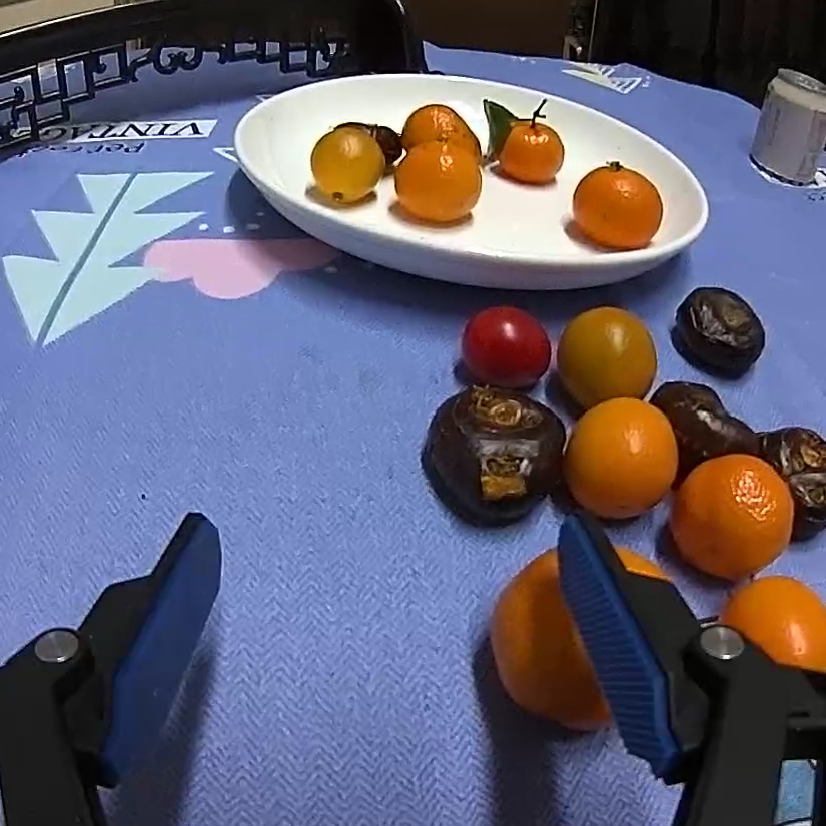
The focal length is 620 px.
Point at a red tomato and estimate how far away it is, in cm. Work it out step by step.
Position in the image: (504, 346)
Endpoints: (460, 340), (552, 354)
Span in the image = √((552 − 460)² + (354 − 340)²) = 93 px
True span ≈ 3.2 cm
Depth = focal length × true span ÷ span in the image = 620 × 3.2 ÷ 93 = 21.3 cm
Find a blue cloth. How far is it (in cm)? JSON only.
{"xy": [0, 433], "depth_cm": 18.5}
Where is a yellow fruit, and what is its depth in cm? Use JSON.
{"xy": [605, 356], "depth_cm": 19.6}
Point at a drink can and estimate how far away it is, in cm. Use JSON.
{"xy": [791, 126], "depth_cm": 40.7}
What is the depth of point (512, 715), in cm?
13.3
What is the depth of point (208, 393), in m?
0.209
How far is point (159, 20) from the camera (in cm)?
36.1
